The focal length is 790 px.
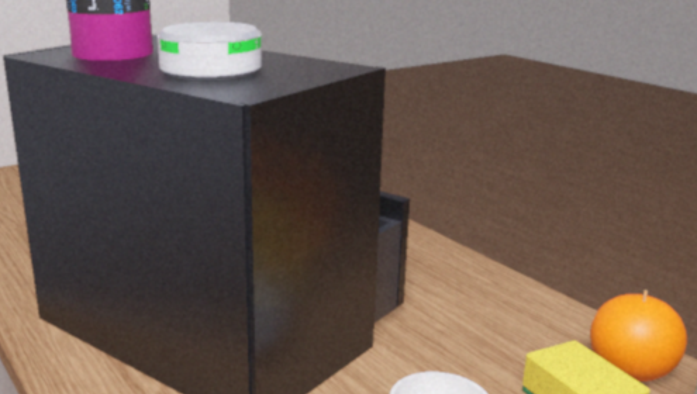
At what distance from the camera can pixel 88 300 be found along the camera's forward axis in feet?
2.428

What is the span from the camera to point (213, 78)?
0.624 meters

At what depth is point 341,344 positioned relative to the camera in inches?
28.62

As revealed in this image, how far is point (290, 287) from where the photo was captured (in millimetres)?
640

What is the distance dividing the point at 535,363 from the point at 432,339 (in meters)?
0.129

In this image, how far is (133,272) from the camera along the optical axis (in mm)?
683

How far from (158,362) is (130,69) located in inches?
10.27

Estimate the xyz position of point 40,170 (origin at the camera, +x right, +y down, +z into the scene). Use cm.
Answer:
(-29.2, -2.5, 72.8)

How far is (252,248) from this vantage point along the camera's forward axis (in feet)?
1.931

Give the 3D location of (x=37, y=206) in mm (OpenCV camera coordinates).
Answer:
(-303, 9, 748)

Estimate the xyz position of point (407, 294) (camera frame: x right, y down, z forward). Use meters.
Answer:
(0.066, 0.110, 0.887)

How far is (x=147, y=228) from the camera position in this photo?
653mm

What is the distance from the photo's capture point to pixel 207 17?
4.655 feet

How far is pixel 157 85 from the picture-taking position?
1.994 feet

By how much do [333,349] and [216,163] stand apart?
0.751 feet

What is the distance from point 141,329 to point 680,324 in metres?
0.481
